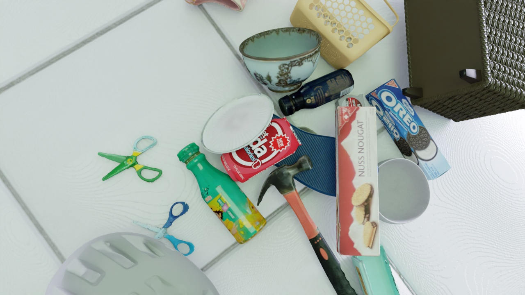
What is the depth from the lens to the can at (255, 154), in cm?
70.6
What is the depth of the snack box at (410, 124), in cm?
80.6
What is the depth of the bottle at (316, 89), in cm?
78.2
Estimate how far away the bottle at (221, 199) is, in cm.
71.6
